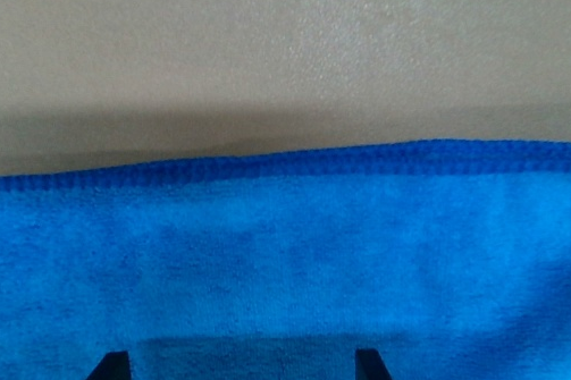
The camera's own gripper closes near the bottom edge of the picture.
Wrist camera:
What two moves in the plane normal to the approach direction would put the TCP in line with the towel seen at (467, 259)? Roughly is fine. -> Jog 8 centimetres to the right and 4 centimetres up.
